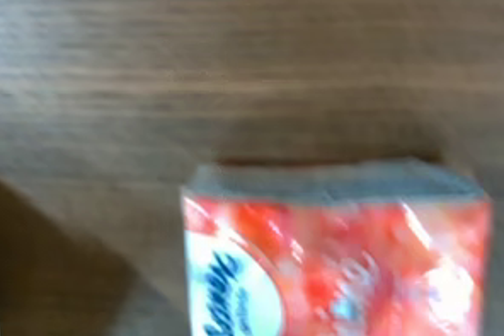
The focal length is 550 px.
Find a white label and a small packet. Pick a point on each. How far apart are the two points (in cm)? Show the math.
White label: at (237, 311), depth ≈ 13.3 cm
Small packet: at (336, 249), depth ≈ 12.7 cm
Offset in the image plane ≈ 2.8 cm
Depth offset = 13.3 - 12.7 = 0.6 cm
Straight-line distance = √(offset in the image plane² + depth offset²) = √(2.8² + 0.6²) = 2.9 cm
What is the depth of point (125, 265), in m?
0.170
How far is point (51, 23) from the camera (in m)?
0.152
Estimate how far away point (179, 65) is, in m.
0.152
